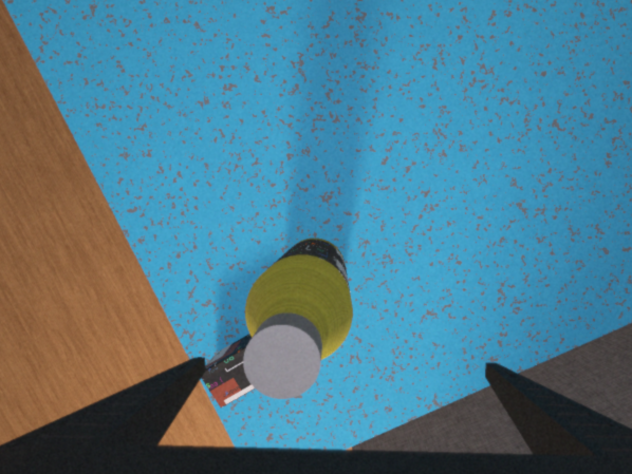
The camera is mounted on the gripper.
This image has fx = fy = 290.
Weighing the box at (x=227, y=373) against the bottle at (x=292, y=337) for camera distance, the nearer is the bottle.
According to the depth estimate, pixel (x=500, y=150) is 26.6 cm from the camera.
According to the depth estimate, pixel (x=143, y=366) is 121.5 cm from the camera.
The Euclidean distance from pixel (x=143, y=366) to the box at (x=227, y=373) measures 118.7 cm.
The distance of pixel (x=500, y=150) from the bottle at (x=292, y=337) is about 27.2 cm.
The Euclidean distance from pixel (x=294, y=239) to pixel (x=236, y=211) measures 6.2 cm.
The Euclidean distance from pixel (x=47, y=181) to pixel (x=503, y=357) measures 151.5 cm.
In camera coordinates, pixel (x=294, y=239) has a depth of 28.9 cm.
